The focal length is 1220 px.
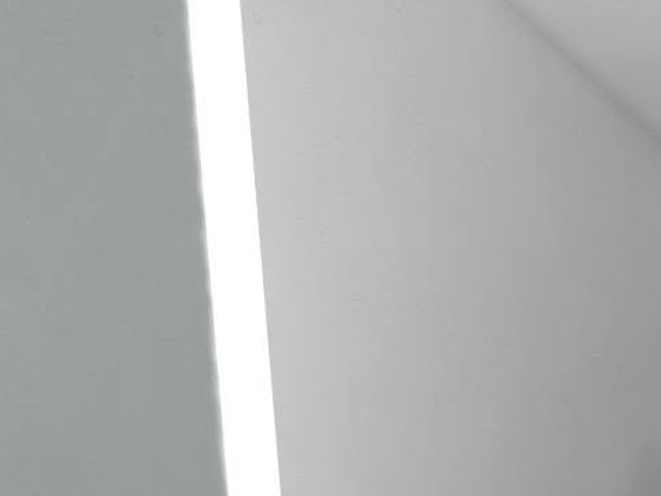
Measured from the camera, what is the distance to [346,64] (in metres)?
3.08

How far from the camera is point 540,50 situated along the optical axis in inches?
154

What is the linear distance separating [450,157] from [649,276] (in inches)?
55.7

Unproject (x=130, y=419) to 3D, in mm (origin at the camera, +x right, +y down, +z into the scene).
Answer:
(-499, 426, 3143)

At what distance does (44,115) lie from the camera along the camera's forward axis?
10.6 ft

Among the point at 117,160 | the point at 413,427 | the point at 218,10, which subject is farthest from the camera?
the point at 413,427

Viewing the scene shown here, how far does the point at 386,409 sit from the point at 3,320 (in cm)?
108

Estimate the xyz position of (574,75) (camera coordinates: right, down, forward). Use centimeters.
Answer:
(83, -59, 409)

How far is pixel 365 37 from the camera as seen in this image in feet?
10.3

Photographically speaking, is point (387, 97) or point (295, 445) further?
point (387, 97)

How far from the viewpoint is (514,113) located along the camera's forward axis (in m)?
3.75

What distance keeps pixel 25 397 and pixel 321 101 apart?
1165 millimetres

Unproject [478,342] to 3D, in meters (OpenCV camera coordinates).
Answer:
(0.43, 0.27, 3.56)

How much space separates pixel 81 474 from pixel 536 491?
140 centimetres

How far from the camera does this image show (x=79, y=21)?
10.2ft

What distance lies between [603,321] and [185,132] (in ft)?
6.26

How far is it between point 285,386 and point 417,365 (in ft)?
1.79

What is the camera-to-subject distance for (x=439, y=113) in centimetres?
342

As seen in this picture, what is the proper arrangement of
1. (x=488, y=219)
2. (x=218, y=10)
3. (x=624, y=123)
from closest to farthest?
1. (x=218, y=10)
2. (x=488, y=219)
3. (x=624, y=123)

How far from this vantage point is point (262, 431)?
2.87m

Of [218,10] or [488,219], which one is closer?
[218,10]

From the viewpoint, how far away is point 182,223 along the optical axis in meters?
2.96

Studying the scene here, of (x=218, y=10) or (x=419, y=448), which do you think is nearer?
(x=218, y=10)
